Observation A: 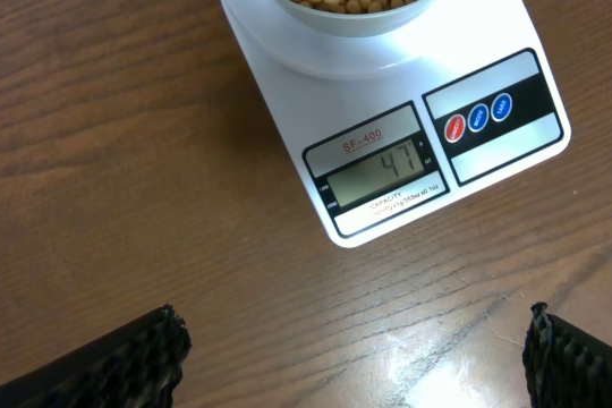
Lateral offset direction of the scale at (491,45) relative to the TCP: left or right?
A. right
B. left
A
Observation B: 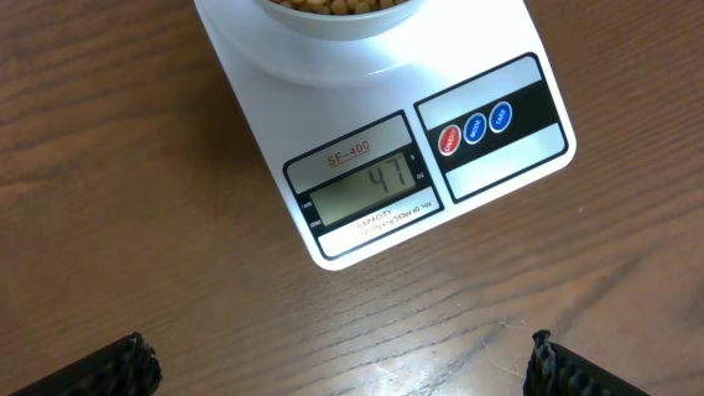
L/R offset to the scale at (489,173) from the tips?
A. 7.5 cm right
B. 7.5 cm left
A
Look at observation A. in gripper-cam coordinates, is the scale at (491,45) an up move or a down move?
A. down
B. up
B
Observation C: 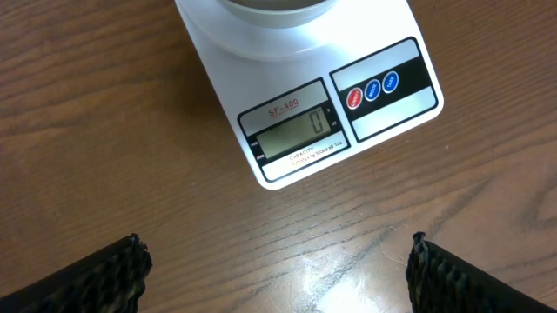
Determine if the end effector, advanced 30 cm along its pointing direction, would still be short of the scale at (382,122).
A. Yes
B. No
B
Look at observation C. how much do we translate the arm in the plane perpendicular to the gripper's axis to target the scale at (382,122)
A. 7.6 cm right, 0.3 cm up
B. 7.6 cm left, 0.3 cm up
A
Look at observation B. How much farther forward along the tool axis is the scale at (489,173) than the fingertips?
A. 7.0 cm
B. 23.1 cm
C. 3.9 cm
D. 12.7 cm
D
